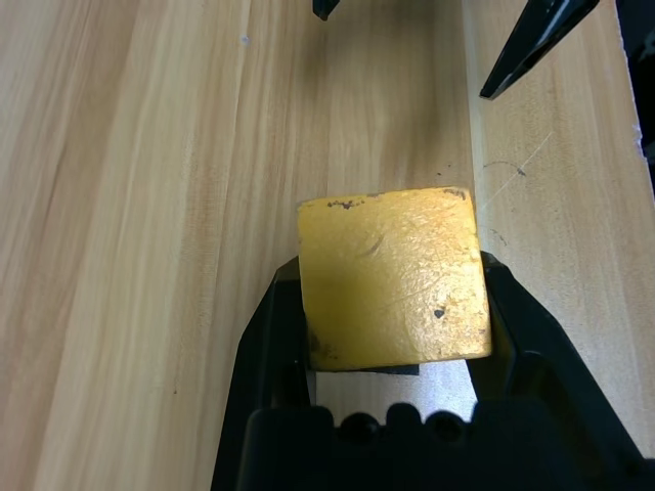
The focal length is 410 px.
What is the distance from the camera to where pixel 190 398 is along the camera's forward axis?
20.2 cm

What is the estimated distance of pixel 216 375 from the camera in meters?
0.204

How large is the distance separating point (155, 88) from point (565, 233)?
0.255 meters

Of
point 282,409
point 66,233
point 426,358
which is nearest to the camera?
point 282,409

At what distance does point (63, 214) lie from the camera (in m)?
0.236

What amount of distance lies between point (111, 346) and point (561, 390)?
212 millimetres

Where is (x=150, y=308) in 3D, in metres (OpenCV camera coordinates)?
(-0.095, 0.033, 0.217)

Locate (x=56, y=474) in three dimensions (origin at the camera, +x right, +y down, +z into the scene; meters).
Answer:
(-0.134, 0.111, 0.197)

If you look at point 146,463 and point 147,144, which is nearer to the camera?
point 146,463

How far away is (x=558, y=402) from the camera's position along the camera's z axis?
0.238ft

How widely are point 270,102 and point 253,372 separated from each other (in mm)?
201

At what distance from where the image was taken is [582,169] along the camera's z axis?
0.217 metres

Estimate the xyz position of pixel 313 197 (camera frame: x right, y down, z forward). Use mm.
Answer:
(-8, -28, 226)

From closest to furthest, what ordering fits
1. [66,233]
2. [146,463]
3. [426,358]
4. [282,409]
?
[282,409], [426,358], [146,463], [66,233]

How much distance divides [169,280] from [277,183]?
80 mm

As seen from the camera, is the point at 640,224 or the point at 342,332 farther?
the point at 640,224

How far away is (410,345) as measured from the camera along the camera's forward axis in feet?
0.307

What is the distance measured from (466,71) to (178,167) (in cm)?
18.0

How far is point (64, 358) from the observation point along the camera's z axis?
0.698ft

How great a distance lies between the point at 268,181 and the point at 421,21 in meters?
0.140

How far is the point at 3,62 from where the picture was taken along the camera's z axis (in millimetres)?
268

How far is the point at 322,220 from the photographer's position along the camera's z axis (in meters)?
0.101

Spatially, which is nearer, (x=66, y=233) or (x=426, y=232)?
(x=426, y=232)
